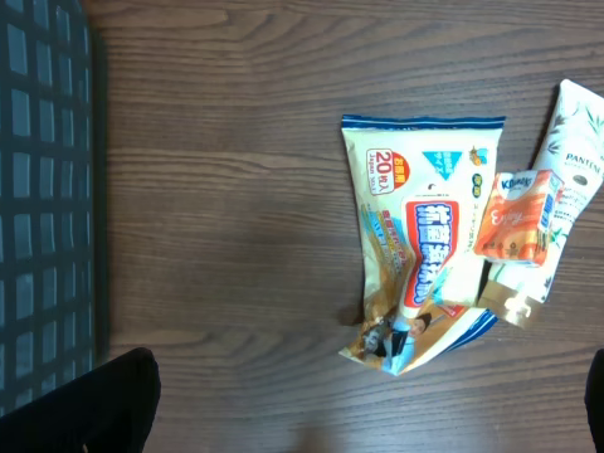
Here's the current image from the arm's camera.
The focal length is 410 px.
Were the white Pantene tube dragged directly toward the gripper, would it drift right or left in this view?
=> left
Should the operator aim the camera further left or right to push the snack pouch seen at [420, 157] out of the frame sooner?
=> left
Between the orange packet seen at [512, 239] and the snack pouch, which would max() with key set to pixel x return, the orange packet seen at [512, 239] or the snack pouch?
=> the orange packet
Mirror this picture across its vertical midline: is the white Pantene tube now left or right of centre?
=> left
